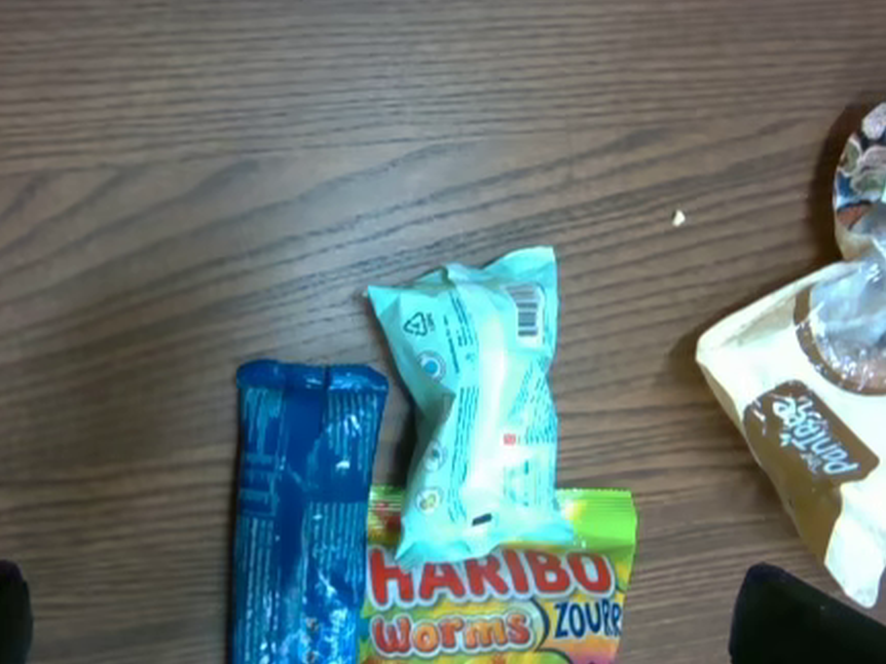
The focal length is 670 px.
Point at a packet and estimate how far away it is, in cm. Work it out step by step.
Position in the image: (488, 632)
Endpoints: (365, 610), (622, 612)
Apparent span = √((622 - 365)² + (612 - 610)²) = 257 px
Physical span ≈ 10.8 cm
Distance from the camera = focal length × physical span / apparent span = 670 × 10.8 / 257 = 28.2 cm
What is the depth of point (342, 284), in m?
0.291
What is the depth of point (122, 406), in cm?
28.0
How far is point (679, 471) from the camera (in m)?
0.323
